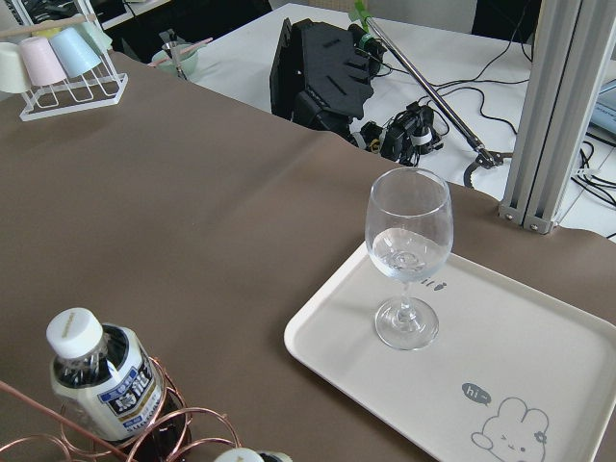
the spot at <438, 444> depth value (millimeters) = 411
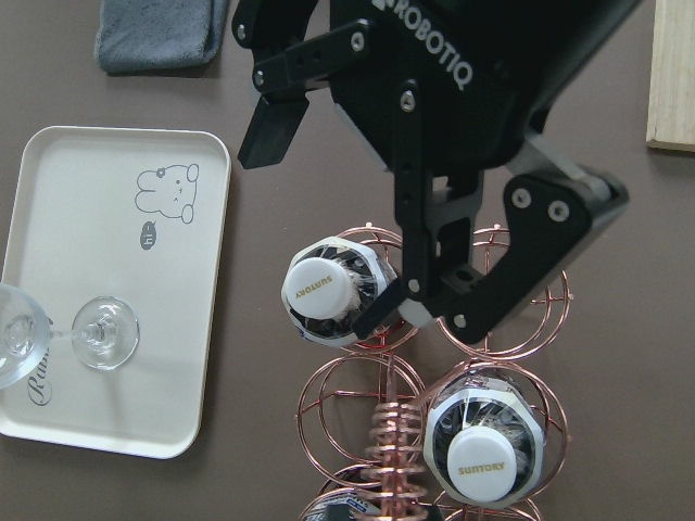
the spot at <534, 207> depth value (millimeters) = 123
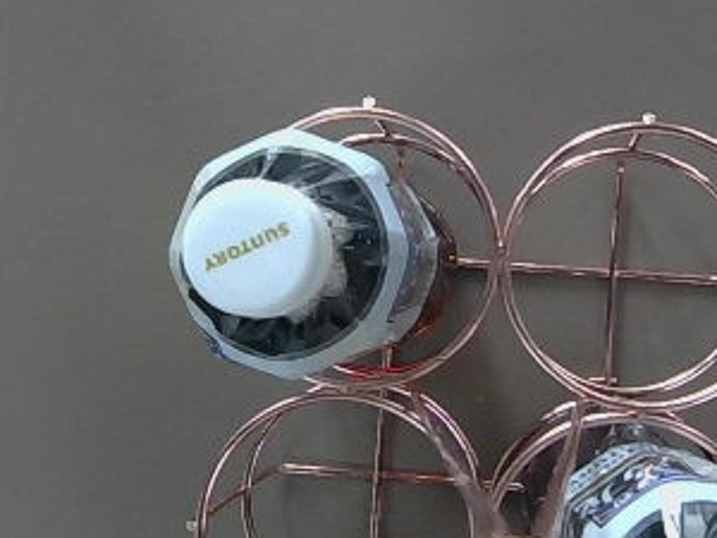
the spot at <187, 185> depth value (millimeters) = 468
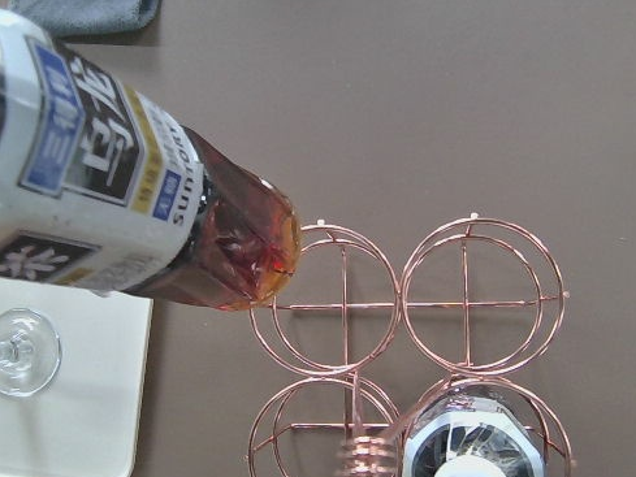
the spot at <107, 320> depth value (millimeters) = 475
